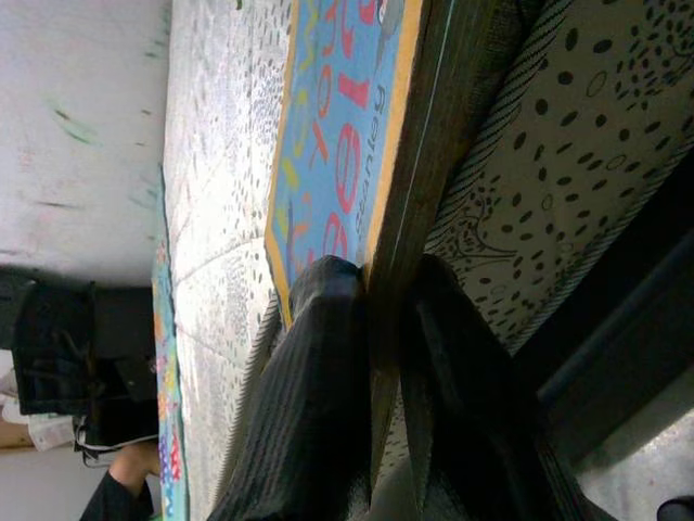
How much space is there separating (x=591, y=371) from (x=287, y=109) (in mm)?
351

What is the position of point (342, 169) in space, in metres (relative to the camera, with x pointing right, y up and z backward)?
(-0.002, 0.027, -0.136)

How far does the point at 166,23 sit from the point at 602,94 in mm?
1082

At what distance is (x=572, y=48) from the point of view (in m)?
0.19

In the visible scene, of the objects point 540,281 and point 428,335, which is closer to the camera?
point 428,335

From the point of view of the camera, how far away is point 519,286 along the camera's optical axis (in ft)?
1.02

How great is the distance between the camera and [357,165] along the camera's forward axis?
0.12 meters

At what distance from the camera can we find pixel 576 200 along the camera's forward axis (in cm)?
26.7

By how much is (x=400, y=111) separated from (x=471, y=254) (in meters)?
0.21

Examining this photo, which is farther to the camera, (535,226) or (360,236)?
(535,226)

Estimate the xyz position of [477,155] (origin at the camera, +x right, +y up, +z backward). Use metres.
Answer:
(0.063, 0.049, -0.214)

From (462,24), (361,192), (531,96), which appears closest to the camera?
(462,24)

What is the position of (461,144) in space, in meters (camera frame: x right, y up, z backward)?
(0.052, 0.052, -0.205)

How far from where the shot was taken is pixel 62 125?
1.17 metres

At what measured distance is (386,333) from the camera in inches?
3.45

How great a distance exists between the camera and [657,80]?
22.5 centimetres

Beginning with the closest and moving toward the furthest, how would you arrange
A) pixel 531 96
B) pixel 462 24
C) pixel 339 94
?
pixel 462 24 → pixel 339 94 → pixel 531 96

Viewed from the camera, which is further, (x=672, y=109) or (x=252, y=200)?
(x=252, y=200)

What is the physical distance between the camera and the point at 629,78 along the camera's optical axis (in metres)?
0.22

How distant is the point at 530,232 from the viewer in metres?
0.27

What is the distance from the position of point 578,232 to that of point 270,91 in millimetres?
260

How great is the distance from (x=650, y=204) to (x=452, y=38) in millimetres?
295

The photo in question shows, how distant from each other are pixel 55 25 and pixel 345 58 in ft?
3.77
